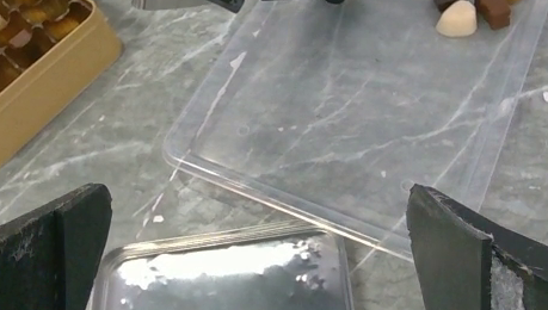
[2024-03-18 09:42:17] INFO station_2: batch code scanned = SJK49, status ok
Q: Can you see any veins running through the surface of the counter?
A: Yes, pale veins run through it.
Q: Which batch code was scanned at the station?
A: SJK49
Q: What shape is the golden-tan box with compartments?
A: It looks rectangular.
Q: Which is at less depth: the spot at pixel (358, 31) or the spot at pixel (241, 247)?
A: the spot at pixel (241, 247)
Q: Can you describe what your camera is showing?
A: Between two dark gripper fingers, I see a grey marble-patterned surface with a clear plastic tray, a shiny metal tray, part of a golden-tan compartment box and a few small brown and cream pieces.
